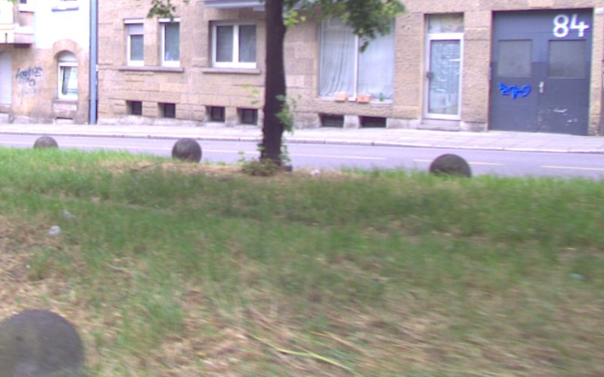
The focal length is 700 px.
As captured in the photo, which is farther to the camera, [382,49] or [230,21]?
[230,21]

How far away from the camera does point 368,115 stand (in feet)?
63.7

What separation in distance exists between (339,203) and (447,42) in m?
12.6

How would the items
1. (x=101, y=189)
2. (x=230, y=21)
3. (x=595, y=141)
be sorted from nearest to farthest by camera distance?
(x=101, y=189)
(x=595, y=141)
(x=230, y=21)

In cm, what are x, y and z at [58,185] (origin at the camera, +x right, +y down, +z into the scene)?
(-289, 0, 801)

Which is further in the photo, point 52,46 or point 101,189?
point 52,46

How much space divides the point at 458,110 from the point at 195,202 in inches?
494

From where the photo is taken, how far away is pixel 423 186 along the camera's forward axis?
747cm

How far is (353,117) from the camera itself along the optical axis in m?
19.5

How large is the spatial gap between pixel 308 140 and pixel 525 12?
18.9ft

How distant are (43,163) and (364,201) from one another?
5344 mm

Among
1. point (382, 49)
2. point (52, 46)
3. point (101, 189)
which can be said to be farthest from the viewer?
point (52, 46)

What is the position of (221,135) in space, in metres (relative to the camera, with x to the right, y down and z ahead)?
(-2.20, -1.36, 19.07)

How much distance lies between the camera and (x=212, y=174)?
878 centimetres

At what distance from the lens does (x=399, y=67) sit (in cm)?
1877

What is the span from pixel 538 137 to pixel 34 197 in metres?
12.4

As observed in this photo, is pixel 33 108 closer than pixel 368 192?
No

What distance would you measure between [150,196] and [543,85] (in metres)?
12.5

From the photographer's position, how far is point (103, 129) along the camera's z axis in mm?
22630

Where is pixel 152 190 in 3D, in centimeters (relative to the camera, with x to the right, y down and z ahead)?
(-163, 5, 757)

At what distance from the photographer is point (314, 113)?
20042mm

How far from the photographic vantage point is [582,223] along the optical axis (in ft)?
18.2

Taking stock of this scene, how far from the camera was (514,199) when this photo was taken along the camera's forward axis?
6.61 metres
